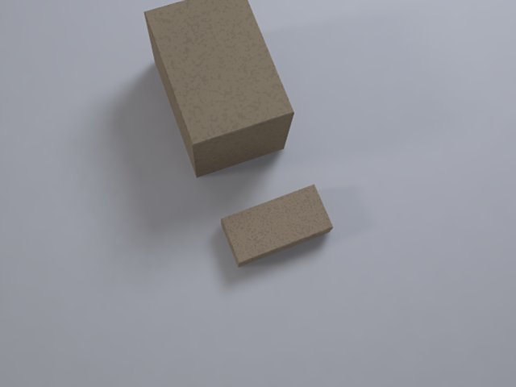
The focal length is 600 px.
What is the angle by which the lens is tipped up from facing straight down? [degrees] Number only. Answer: 16
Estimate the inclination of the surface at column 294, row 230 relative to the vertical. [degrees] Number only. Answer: 90
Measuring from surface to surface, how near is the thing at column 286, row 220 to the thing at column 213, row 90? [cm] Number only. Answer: 4.3
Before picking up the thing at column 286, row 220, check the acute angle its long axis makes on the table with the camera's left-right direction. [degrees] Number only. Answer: 22
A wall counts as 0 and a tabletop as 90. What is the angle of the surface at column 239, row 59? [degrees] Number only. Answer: 90
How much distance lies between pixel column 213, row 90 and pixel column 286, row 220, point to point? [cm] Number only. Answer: 11.8
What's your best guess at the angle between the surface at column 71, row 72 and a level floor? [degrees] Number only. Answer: 0
